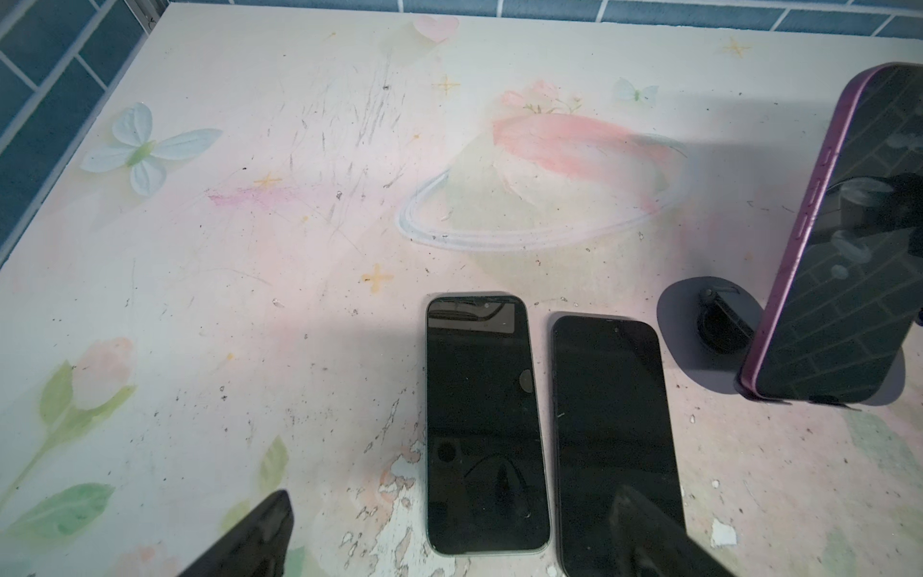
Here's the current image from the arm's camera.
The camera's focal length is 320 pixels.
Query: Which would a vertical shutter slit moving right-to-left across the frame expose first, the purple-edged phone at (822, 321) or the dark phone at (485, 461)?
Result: The purple-edged phone
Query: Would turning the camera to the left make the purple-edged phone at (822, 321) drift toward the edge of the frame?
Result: Yes
